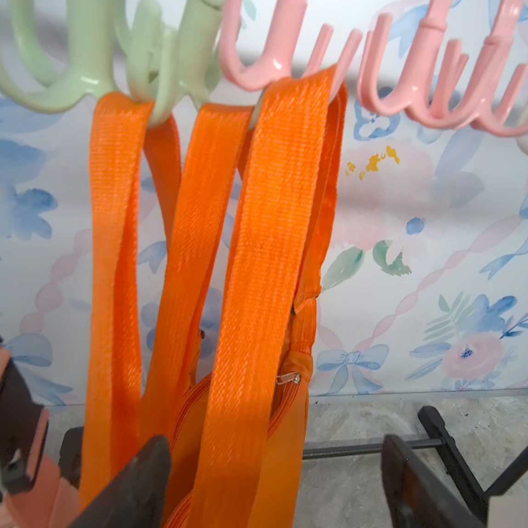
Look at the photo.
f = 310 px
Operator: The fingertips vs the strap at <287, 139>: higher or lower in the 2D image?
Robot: Lower.
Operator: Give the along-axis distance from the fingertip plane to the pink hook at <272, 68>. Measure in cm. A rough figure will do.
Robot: 8 cm.
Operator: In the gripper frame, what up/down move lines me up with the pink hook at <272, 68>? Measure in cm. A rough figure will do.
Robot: 10 cm up.
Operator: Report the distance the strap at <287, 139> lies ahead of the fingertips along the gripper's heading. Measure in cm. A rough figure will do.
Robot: 6 cm.
